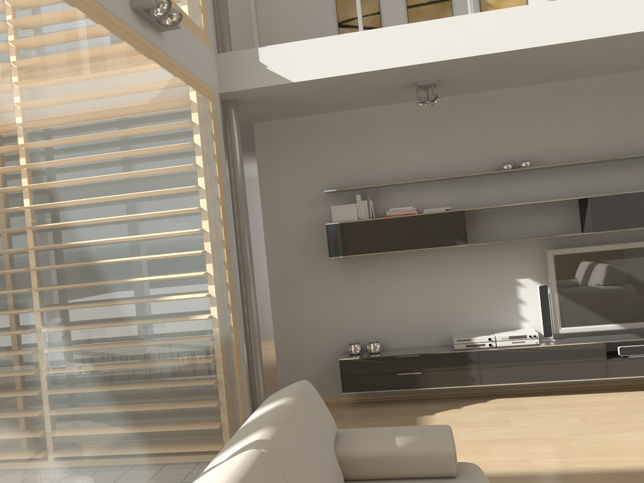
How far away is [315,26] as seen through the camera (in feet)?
17.2

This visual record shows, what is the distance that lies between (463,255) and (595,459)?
81.0 inches

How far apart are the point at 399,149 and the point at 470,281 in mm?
1363

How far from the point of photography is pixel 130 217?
2.70 metres

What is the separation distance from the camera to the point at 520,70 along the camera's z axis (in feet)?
14.5

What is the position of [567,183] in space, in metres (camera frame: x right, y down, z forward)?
(2.15, -0.51, 4.89)

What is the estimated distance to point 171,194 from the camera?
3.20 meters

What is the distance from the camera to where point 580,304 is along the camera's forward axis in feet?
15.7

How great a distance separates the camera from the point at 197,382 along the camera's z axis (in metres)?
3.30

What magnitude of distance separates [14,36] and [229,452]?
1.65m

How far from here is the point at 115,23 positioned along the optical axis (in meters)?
2.74

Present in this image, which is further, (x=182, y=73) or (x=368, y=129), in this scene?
(x=368, y=129)

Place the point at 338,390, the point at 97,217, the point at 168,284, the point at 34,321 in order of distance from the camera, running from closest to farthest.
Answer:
the point at 34,321 < the point at 97,217 < the point at 168,284 < the point at 338,390

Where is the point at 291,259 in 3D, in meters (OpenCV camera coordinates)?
(-0.29, 0.17, 5.29)

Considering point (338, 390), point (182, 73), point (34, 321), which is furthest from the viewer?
point (338, 390)

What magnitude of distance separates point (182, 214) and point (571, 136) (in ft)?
11.4

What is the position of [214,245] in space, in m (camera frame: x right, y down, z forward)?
(-0.74, 0.03, 3.83)

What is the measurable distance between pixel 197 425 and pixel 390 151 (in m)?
3.00

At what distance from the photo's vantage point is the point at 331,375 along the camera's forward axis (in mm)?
5237

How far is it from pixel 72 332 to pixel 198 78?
222 cm

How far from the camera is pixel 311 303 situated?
5260mm

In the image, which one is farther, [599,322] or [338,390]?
[338,390]
